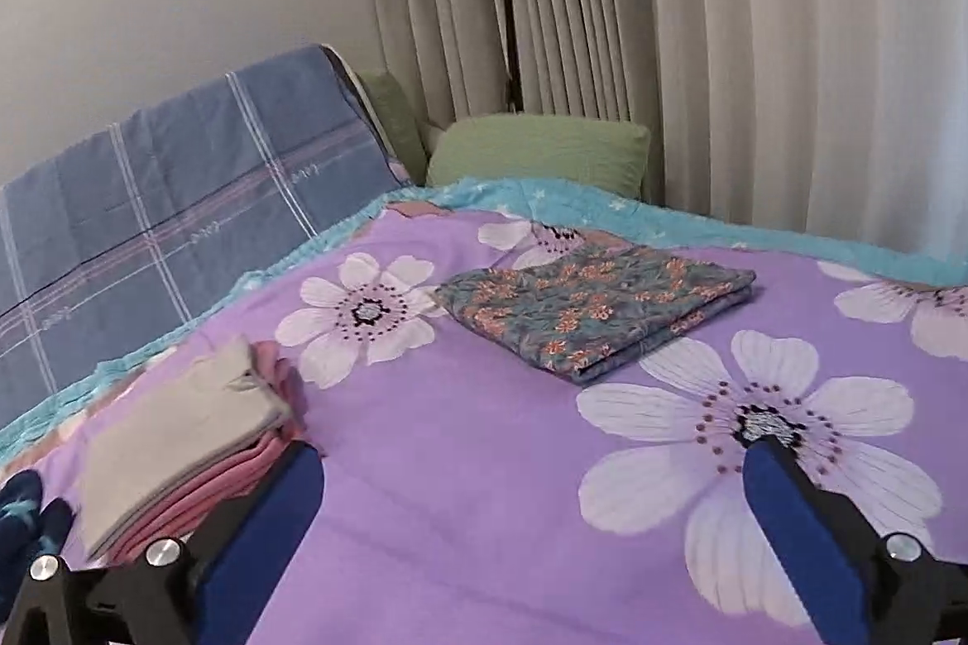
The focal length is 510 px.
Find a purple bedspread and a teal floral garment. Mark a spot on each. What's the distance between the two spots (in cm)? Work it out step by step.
Purple bedspread: pixel (535, 609), depth ≈ 22.3 cm
Teal floral garment: pixel (582, 315), depth ≈ 43.9 cm
Difference in the image plane ≈ 14.8 cm
Depth difference = 43.9 - 22.3 = 21.6 cm
Distance = √(difference in the image plane² + depth difference²) = √(14.8² + 21.6²) = 26.2 cm
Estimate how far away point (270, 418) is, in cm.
33.6
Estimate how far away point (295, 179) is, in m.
0.954
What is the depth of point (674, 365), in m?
0.368
